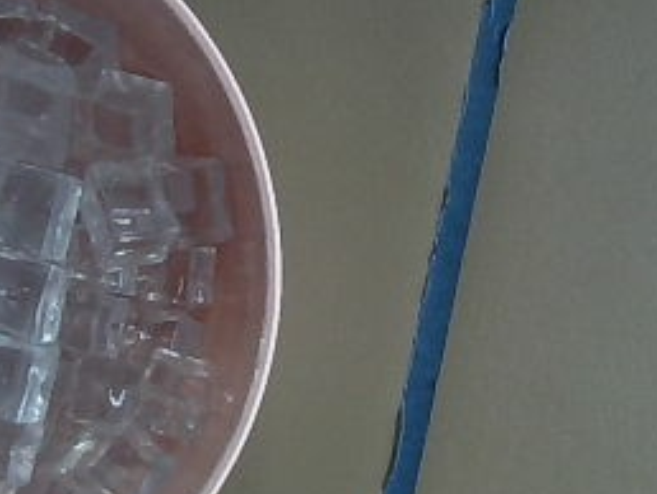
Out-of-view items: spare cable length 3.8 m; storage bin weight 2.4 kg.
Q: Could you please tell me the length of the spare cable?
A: The spare cable is 3.8 m long.
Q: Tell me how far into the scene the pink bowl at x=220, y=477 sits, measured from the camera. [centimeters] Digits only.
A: 29.0
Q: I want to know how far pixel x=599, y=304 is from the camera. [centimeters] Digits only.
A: 37.7
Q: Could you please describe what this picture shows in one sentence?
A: A pink, round-rimmed container holding clear, ice-like cubes sits at the left on a plain brownish-grey surface, with a narrow blue strip running from top to bottom to its right.
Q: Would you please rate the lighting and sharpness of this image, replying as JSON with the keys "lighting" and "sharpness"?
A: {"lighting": "dim", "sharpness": "slightly soft"}
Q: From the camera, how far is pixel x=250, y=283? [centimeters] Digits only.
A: 31.2
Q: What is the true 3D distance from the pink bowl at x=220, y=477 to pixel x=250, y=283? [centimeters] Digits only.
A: 5.3
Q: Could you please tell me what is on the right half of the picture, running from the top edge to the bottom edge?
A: It is a narrow, slightly slanted blue strip with somewhat ragged edges.
